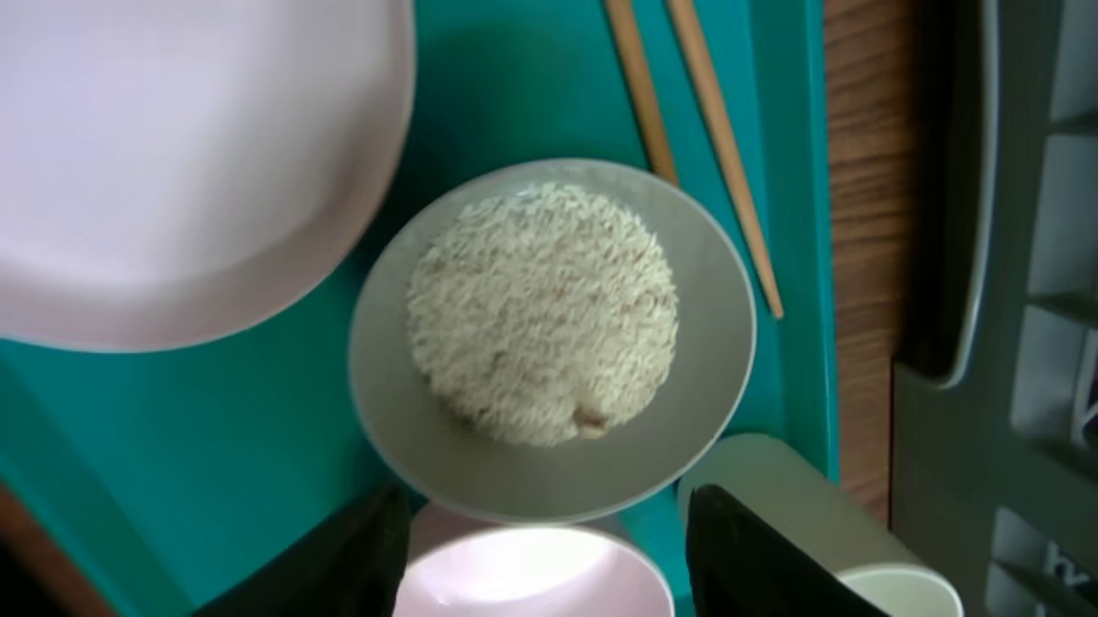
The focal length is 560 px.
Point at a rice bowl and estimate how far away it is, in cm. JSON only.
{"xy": [386, 395], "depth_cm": 17.5}
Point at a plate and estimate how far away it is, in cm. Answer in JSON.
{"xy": [172, 155], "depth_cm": 17.0}
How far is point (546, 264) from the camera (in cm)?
18.8
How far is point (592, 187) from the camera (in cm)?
17.5
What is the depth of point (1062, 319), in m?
0.165
